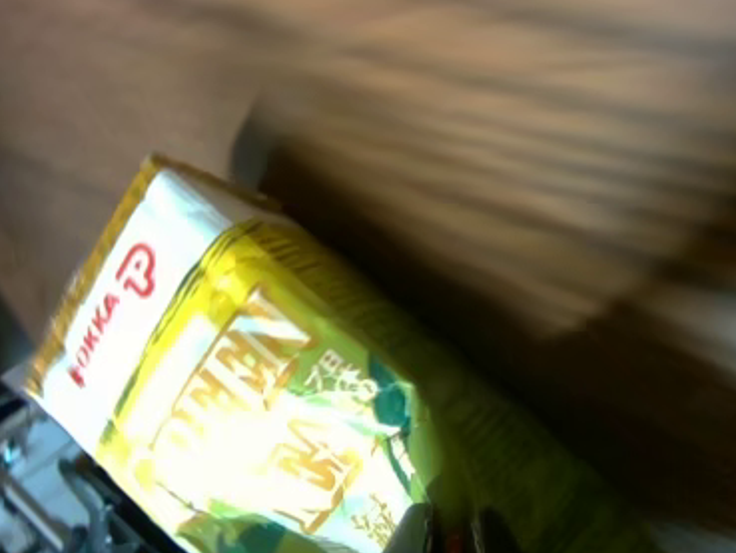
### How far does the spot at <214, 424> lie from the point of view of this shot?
I'd estimate 121mm.

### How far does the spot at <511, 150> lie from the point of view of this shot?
I'd estimate 95mm.

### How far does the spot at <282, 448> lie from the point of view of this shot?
I'd estimate 114mm.

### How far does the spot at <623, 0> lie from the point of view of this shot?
I'd estimate 73mm.

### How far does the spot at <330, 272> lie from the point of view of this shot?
I'd estimate 119mm.

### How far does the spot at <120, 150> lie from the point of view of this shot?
I'd estimate 188mm.

